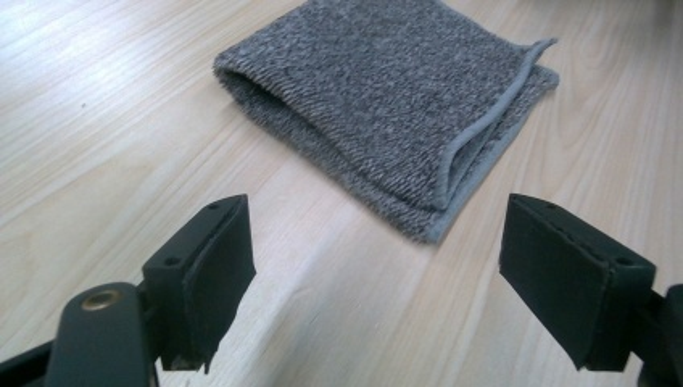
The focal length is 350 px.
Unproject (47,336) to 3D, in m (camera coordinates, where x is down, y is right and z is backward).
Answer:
(0.051, -0.106, -0.125)

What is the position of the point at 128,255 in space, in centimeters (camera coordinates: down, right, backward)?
(2.5, -8.8, -14.2)

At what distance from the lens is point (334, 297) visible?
14.1cm

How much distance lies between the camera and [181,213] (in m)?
0.154

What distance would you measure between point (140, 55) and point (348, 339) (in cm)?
19.5

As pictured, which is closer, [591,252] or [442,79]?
[591,252]

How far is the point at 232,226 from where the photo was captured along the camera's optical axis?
8.5 centimetres

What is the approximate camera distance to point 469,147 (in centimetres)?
17.7

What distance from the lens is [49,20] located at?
21.3cm

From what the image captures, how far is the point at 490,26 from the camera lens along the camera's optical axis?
9.85 inches

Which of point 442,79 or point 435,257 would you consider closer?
point 435,257

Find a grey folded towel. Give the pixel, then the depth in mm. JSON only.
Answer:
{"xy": [379, 97], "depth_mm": 181}

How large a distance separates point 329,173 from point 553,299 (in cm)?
11.2

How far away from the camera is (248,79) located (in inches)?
7.12

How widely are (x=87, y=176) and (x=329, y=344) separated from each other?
0.132 metres

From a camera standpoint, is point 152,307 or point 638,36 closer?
point 152,307

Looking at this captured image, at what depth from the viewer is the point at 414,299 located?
0.144 meters

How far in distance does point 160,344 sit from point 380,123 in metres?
0.136
